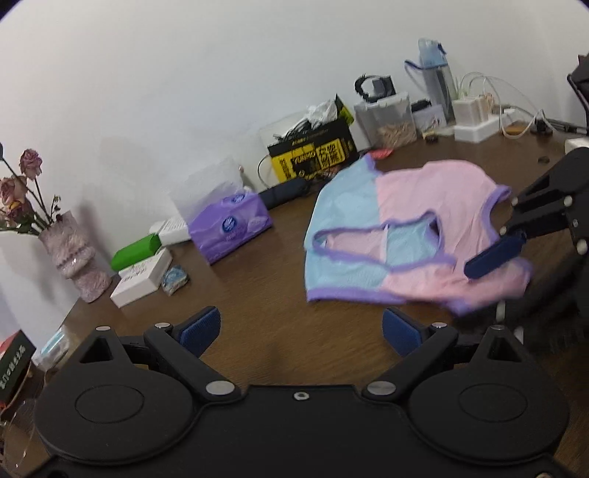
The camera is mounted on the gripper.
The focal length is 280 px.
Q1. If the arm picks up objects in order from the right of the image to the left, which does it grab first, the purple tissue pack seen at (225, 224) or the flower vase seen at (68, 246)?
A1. The purple tissue pack.

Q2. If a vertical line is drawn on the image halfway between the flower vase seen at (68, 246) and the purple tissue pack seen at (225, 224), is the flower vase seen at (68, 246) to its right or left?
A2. Left.

